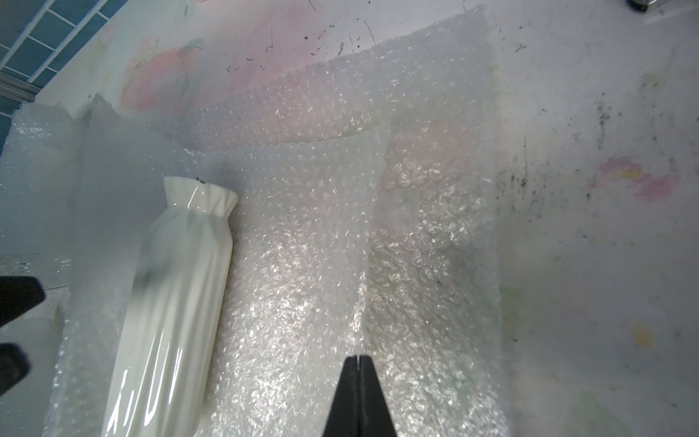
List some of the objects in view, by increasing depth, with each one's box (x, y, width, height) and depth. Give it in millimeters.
clear bubble wrap: [44, 10, 466, 427]; 171 mm
white ceramic vase: [102, 177, 136, 260]; 171 mm

